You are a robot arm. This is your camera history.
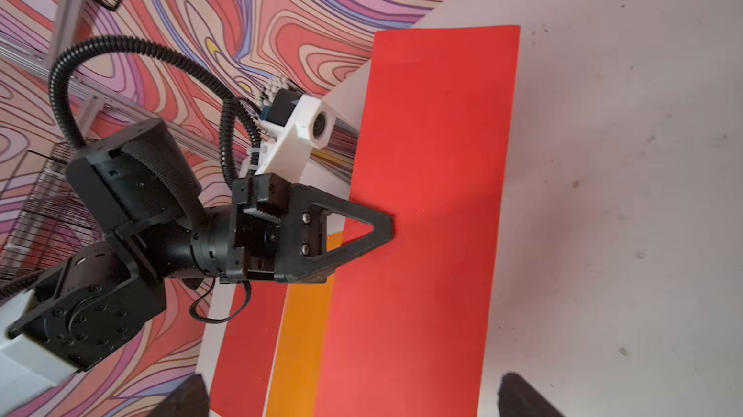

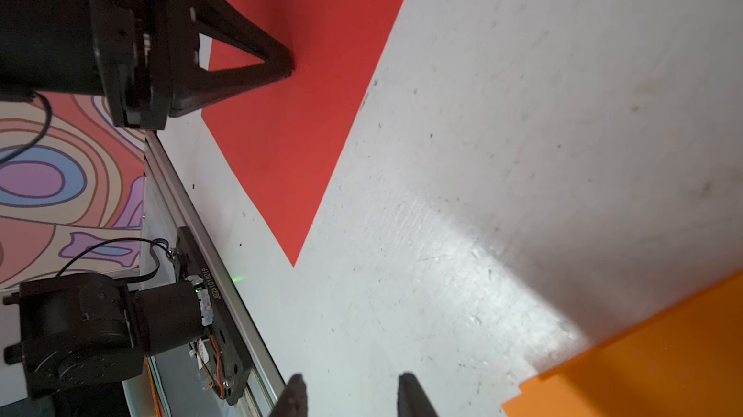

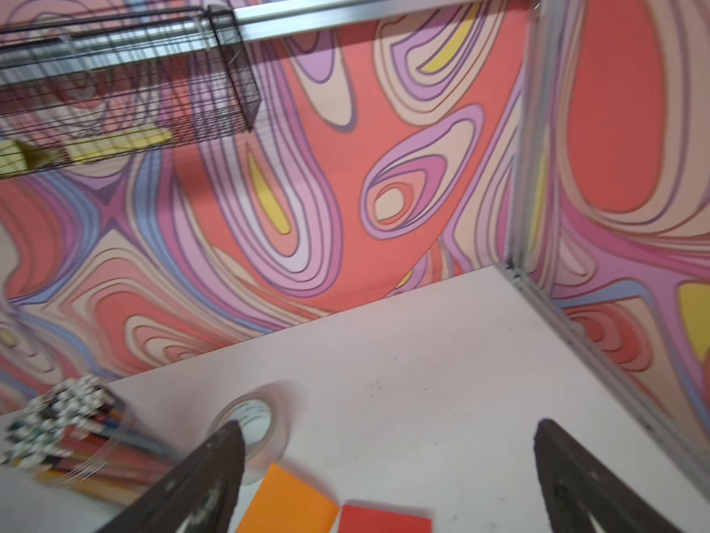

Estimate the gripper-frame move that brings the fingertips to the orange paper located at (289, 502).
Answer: left by 13.1 centimetres, down by 31.8 centimetres, forward by 14.3 centimetres
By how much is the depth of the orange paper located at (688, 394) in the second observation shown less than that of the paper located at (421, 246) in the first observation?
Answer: 13.2 centimetres
